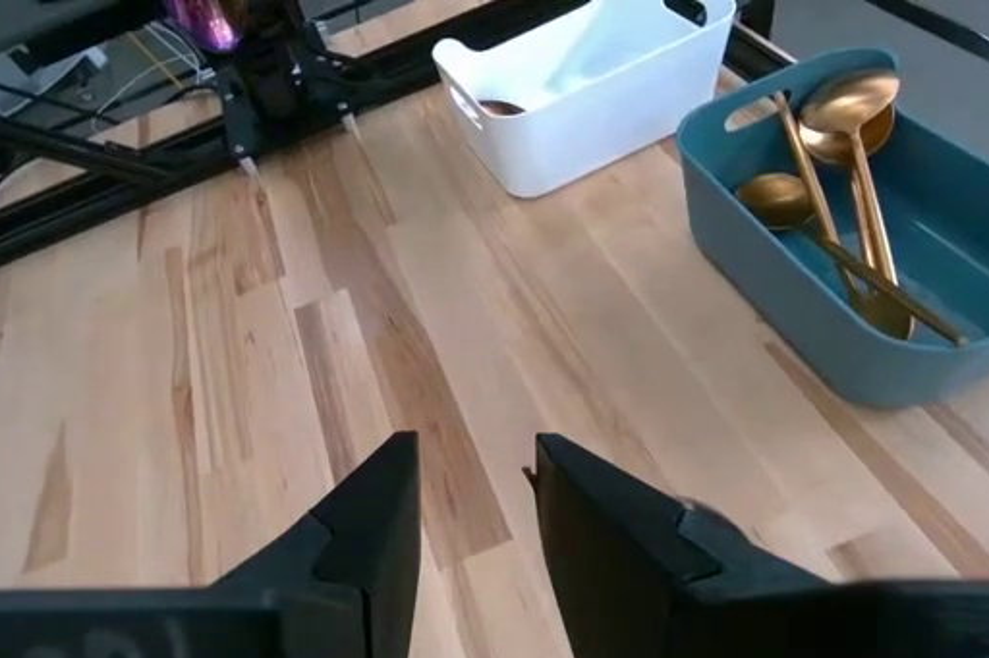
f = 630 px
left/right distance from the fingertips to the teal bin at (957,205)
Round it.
29 centimeters right.
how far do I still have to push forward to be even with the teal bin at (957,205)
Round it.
Approximately 27 centimeters.
